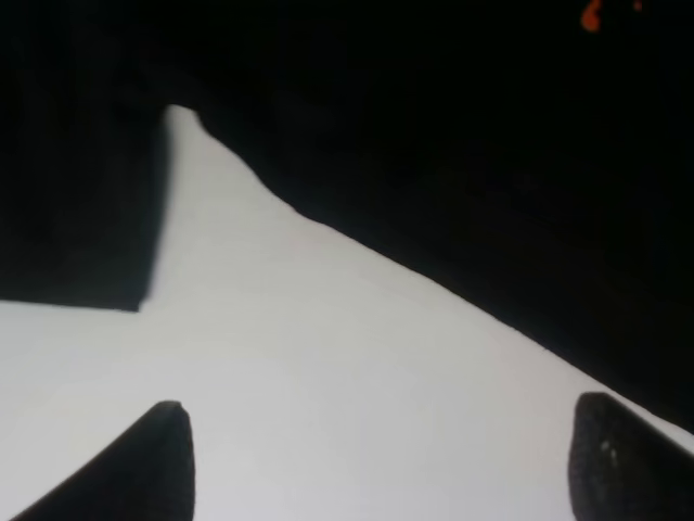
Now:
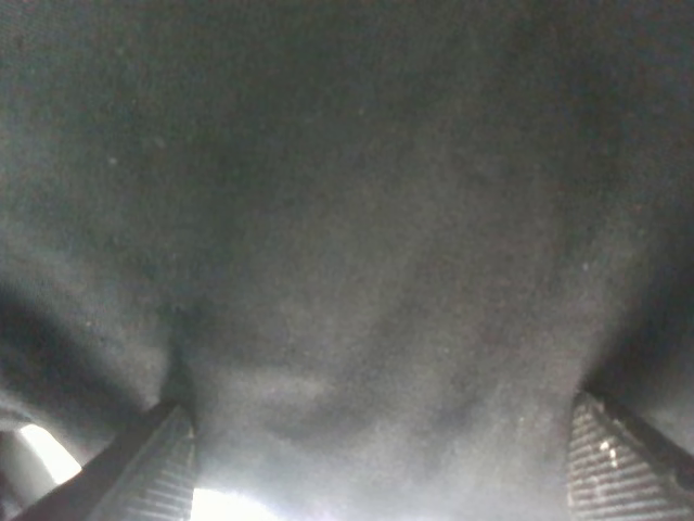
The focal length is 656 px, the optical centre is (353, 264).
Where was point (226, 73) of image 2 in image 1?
out of view
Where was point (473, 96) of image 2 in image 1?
out of view
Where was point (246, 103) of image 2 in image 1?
out of view
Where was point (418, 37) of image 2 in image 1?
out of view
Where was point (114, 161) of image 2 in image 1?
out of view
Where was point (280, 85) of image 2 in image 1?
out of view
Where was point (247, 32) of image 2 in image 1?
out of view
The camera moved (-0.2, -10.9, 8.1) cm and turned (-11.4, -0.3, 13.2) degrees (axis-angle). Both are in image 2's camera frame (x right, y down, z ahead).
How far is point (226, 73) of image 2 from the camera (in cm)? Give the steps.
Same point in image 1: out of view, so can't triangulate
Depth by eye ≈ 10.6 cm
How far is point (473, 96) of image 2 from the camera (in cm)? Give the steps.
Same point in image 1: out of view, so can't triangulate
Depth by eye ≈ 10.7 cm
